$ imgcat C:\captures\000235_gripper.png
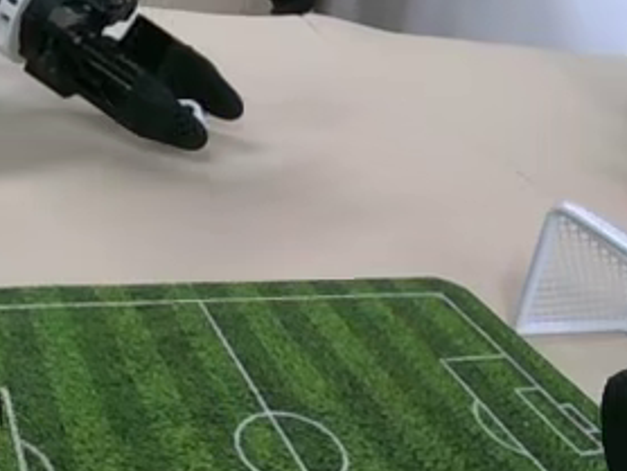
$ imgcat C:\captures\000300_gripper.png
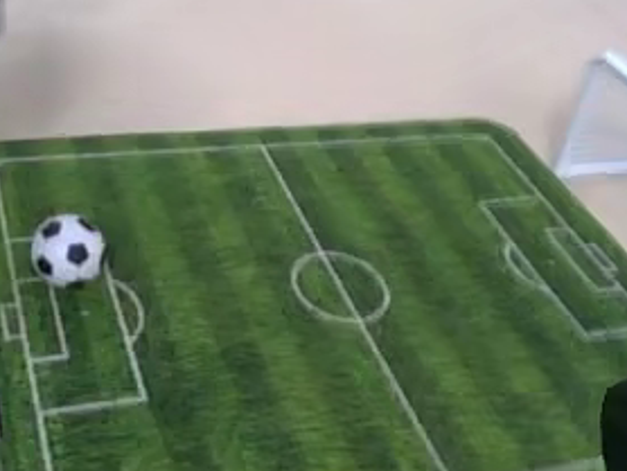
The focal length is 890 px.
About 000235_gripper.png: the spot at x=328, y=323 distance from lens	0.328 m.
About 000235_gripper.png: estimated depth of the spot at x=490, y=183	0.521 m.
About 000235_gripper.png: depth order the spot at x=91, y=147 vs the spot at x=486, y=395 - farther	The spot at x=91, y=147.
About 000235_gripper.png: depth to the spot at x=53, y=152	0.434 m.
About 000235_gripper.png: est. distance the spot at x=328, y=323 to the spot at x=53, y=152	0.184 m.
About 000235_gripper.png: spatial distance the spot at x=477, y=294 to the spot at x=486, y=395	0.082 m.
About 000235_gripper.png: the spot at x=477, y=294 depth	0.378 m.
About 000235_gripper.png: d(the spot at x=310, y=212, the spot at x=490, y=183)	0.140 m.
